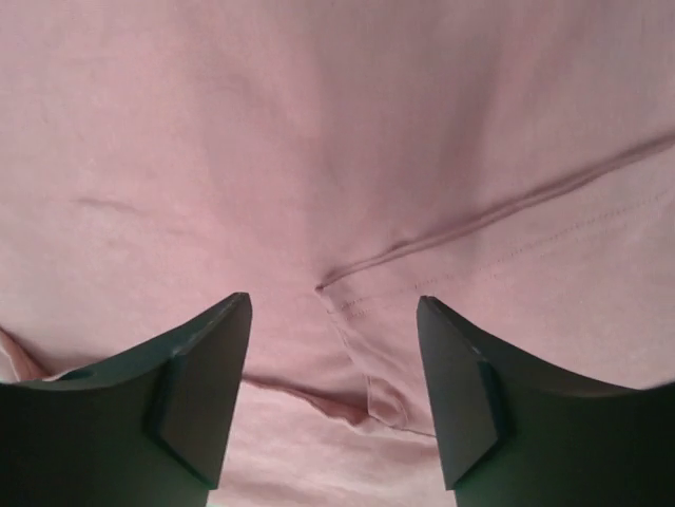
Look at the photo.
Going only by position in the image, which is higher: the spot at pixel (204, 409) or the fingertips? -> the fingertips
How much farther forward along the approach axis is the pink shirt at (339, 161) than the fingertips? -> 6.8 centimeters
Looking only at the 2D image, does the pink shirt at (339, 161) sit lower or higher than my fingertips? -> higher
